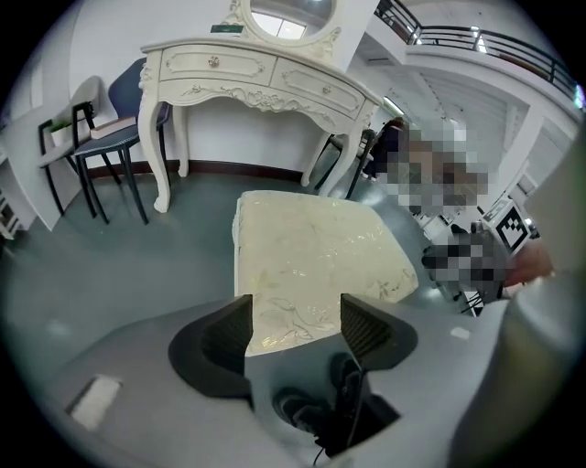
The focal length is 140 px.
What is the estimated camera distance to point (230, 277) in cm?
52.9

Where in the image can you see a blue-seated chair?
(101, 137)

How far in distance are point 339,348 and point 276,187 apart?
41.71 inches

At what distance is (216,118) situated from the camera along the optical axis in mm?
642

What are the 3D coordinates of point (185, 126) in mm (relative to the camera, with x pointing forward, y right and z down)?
(581, -668, -636)

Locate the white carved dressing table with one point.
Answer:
[247, 74]

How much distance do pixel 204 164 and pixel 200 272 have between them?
2.584ft

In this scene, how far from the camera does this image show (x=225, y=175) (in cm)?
93.7

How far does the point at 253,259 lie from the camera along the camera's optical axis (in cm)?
16.2

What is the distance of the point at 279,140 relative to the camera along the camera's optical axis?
0.881m

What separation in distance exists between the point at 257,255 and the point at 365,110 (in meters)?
0.749

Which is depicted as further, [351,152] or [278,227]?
[351,152]

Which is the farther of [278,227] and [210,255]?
[210,255]

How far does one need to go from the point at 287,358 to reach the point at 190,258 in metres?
0.558

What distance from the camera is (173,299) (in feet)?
1.277

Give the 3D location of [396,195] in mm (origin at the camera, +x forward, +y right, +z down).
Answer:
(2161, 1853, -662)

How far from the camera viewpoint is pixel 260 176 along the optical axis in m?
1.053

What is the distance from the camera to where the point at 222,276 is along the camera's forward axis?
20.46 inches

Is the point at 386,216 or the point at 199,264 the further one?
the point at 386,216
